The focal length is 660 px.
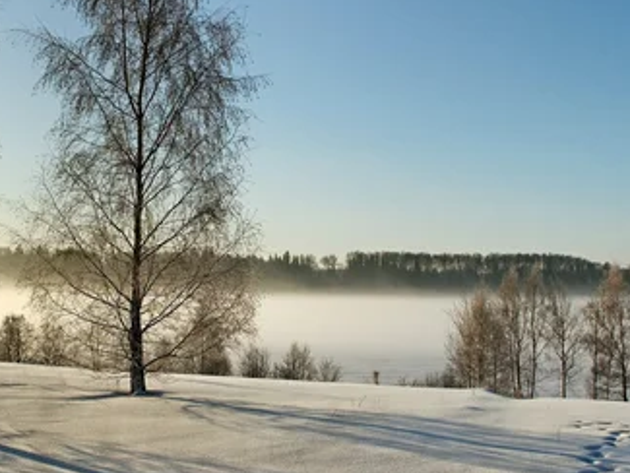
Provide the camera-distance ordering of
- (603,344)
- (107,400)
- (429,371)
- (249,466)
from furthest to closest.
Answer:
(429,371) → (603,344) → (107,400) → (249,466)

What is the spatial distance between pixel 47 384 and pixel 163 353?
2.52 m

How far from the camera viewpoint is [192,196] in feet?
39.8

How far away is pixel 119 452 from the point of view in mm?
6566

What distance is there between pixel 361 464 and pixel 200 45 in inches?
339

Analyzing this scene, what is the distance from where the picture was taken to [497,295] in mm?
50517

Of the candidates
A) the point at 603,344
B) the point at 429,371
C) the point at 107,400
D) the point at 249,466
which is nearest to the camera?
the point at 249,466

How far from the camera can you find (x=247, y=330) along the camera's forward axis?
12136 millimetres

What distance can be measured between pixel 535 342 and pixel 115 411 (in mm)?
45391

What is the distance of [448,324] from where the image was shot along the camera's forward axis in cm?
5280

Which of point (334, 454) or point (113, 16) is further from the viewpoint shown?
point (113, 16)

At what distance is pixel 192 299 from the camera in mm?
11833

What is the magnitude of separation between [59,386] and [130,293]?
242 cm

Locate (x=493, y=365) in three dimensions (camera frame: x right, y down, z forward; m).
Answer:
(12.43, 9.02, 46.49)

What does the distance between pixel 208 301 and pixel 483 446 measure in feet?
19.8

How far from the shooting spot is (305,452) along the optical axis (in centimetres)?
677

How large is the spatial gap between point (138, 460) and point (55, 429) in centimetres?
198

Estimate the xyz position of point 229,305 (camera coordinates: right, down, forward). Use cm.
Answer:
(-154, 124, 1194)

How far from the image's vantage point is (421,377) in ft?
169

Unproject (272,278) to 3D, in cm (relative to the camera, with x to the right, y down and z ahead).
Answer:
(-86, 84, 1335)

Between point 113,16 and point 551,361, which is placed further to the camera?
point 551,361

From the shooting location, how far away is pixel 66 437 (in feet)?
23.8
